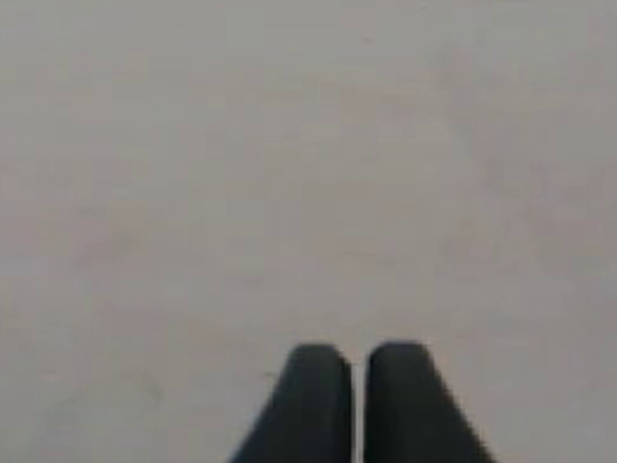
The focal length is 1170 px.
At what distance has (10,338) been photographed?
34.9 cm

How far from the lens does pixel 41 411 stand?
329 millimetres

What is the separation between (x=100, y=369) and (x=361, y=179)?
0.124 metres

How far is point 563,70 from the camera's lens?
19.21 inches

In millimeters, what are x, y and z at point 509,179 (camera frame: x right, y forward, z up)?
(74, 426, 19)

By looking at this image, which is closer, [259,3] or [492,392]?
[492,392]

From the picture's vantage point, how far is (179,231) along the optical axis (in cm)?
39.1

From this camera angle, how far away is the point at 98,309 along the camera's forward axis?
1.183ft

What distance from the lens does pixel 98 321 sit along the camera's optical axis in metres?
0.356

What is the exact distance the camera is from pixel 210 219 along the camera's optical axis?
0.397 meters

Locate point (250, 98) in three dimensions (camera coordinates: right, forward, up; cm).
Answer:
(-2.3, 45.5, 5.2)

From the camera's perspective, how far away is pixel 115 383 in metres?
0.339

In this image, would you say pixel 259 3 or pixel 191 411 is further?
pixel 259 3

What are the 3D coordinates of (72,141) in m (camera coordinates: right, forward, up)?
(-0.085, 0.425, 0.033)

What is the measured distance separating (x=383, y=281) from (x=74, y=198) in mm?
108

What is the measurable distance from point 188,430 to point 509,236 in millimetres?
136

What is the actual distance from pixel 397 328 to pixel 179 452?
7.9cm

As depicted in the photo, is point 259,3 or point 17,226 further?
point 259,3

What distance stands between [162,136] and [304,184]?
0.058 meters

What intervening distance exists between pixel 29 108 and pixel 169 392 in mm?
152

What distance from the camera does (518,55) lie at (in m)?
0.494
